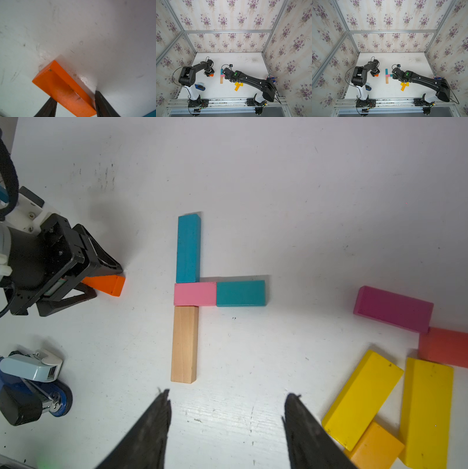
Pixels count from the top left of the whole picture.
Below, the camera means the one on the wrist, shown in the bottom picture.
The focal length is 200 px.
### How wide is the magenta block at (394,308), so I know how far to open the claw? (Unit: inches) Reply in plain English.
About 1.2 inches across.

